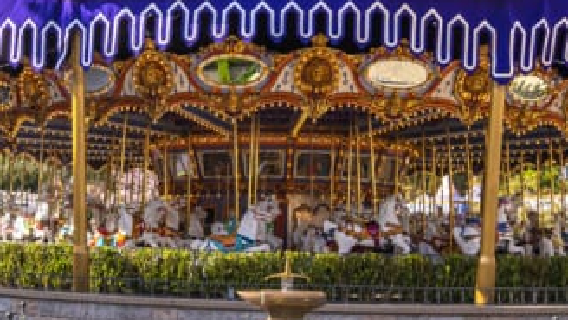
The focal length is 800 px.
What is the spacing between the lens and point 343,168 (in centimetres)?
2138

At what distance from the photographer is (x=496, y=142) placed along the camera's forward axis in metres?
14.1

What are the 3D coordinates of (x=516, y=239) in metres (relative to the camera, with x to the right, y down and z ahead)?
(6.03, 2.05, 20.45)

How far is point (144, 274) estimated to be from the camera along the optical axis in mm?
14662

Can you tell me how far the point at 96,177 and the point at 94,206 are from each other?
1819 centimetres

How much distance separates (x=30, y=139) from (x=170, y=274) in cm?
1429

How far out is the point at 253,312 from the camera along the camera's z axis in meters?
13.7

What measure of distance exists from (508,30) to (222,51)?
239 inches

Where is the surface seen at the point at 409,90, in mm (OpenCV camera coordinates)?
(2788, -1539, 17504)

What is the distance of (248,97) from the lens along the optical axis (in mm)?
17791

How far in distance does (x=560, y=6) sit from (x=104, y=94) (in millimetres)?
10519

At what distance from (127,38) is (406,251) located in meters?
7.07

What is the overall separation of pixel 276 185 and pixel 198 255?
270 inches

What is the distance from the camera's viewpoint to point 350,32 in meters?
14.9

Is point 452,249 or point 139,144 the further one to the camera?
point 139,144

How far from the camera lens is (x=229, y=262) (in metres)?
14.2

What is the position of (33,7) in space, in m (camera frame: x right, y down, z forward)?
(-4.65, -2.85, 14.95)

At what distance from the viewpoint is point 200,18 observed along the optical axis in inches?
567

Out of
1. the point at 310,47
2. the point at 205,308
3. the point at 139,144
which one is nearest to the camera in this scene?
the point at 205,308

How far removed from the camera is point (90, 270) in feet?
49.6

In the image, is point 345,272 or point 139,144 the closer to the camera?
point 345,272

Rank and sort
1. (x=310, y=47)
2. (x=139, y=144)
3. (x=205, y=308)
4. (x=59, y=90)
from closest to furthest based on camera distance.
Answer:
(x=205, y=308)
(x=310, y=47)
(x=59, y=90)
(x=139, y=144)
